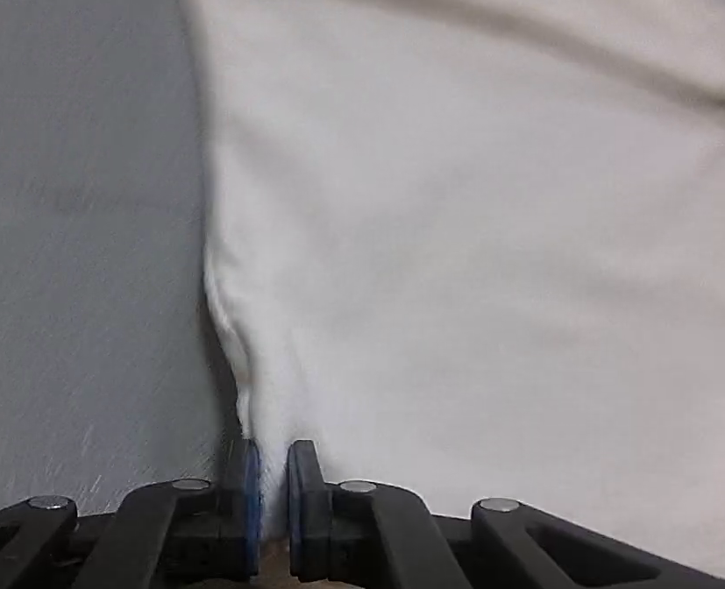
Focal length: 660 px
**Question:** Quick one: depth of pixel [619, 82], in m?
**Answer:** 0.414

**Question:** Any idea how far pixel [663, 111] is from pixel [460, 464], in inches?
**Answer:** 12.6

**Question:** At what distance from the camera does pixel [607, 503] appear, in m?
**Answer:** 0.269

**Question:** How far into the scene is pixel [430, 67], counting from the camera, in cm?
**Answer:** 33.8

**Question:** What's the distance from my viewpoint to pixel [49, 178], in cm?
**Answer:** 23.1

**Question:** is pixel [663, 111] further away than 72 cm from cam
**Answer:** No

